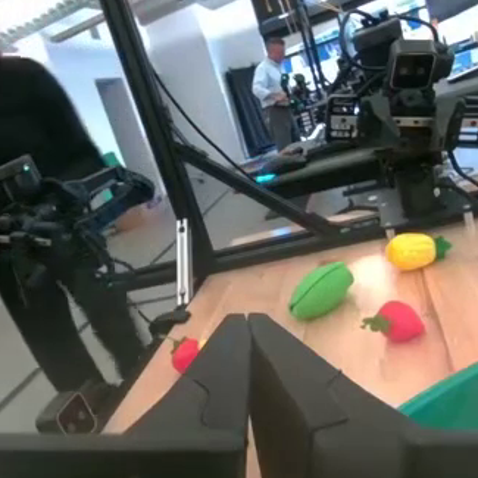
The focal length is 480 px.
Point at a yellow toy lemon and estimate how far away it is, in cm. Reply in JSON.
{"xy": [412, 250], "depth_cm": 57.3}
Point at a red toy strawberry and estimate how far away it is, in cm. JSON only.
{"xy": [396, 322], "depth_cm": 45.0}
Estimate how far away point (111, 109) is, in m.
5.22
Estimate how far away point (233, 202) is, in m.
0.89
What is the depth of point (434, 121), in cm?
52.2
